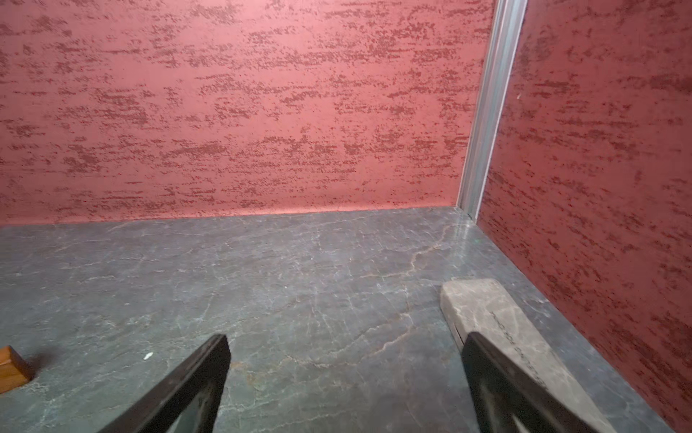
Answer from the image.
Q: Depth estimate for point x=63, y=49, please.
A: 0.388 m
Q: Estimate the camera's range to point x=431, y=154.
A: 0.488 m
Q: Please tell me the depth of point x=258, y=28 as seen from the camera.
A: 0.388 m
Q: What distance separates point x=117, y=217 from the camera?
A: 0.525 m
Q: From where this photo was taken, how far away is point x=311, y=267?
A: 0.355 m
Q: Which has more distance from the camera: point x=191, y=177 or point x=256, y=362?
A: point x=191, y=177
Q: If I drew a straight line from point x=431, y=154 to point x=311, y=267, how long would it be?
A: 0.319 m
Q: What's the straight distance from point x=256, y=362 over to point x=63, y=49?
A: 0.547 m
